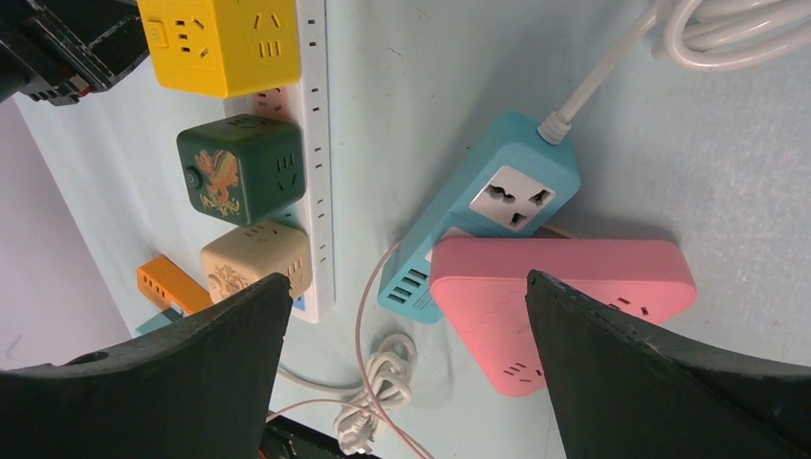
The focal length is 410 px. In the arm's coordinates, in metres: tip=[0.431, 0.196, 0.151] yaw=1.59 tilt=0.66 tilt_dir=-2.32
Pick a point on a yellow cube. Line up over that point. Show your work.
Yellow cube: at (224, 42)
Spot straight below the gripper: (489, 201)
Offset right in the picture ≈ -0.131 m
Offset up in the picture ≈ 0.079 m
Picture right, in the arm's axes = (cos(yaw), sin(yaw)) = (cos(1.59), sin(1.59)) = (-0.019, 1.000)
Picture up, in the arm's axes = (-sin(yaw), cos(yaw)) = (-1.000, -0.019)
Move = offset right * picture right + offset up * picture up = -0.131 * (-0.019, 1.000) + 0.079 * (-1.000, -0.019) = (-0.077, -0.133) m
Goal = tip + move = (0.431, 0.196) + (-0.077, -0.133) = (0.354, 0.063) m
Length of the move = sqrt((-0.077)^2 + (-0.133)^2) = 0.154 m
Lined up already (within 0.02 m)? 0.154 >= 0.02, so no
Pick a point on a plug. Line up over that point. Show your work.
Plug: at (260, 251)
Spot straight below the gripper: (489, 201)
Offset right in the picture ≈ -0.155 m
Offset up in the picture ≈ -0.057 m
Picture right, in the arm's axes = (cos(yaw), sin(yaw)) = (cos(1.59), sin(1.59)) = (-0.019, 1.000)
Picture up, in the arm's axes = (-sin(yaw), cos(yaw)) = (-1.000, -0.019)
Move = offset right * picture right + offset up * picture up = -0.155 * (-0.019, 1.000) + (-0.057) * (-1.000, -0.019) = (0.060, -0.154) m
Goal = tip + move = (0.431, 0.196) + (0.060, -0.154) = (0.491, 0.042) m
Length of the move = sqrt(0.060^2 + (-0.154)^2) = 0.165 m
Lined up already (within 0.02 m)? 0.165 >= 0.02, so no
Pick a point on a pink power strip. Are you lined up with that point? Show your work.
Pink power strip: at (632, 274)
Spot straight below the gripper: (489, 201)
Offset right in the picture ≈ 0.074 m
Offset up in the picture ≈ -0.027 m
Picture right, in the arm's axes = (cos(yaw), sin(yaw)) = (cos(1.59), sin(1.59)) = (-0.019, 1.000)
Picture up, in the arm's axes = (-sin(yaw), cos(yaw)) = (-1.000, -0.019)
Move = offset right * picture right + offset up * picture up = 0.074 * (-0.019, 1.000) + (-0.027) * (-1.000, -0.019) = (0.026, 0.075) m
Goal = tip + move = (0.431, 0.196) + (0.026, 0.075) = (0.457, 0.271) m
Length of the move = sqrt(0.026^2 + 0.075^2) = 0.079 m
Lined up (within 0.02 m)? 0.079 >= 0.02, so no
